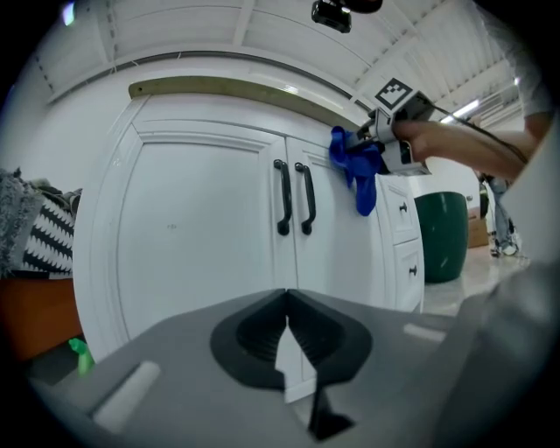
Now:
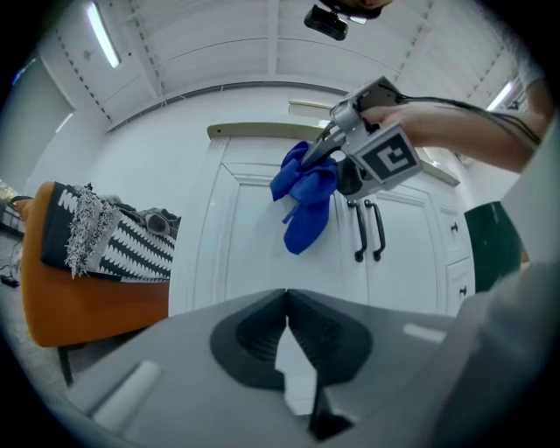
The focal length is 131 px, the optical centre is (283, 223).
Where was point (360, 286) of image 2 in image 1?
[287, 263]
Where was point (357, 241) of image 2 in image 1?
[280, 208]
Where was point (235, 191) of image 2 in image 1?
[137, 151]
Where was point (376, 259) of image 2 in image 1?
[306, 232]
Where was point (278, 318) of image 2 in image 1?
on the gripper
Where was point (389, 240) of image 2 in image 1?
[324, 210]
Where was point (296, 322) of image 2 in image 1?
on the gripper
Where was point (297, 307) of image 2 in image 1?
on the gripper
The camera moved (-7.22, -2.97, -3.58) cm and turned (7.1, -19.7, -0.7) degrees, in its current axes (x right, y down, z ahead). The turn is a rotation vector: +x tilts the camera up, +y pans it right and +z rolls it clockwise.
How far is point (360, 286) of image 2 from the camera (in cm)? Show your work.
In image 1: (287, 263)
Lens distortion: too large to triangulate
Depth by eye ≈ 19.5 cm
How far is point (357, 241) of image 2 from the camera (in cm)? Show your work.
In image 1: (280, 208)
Lens distortion: too large to triangulate
Depth by eye ≈ 22.2 cm
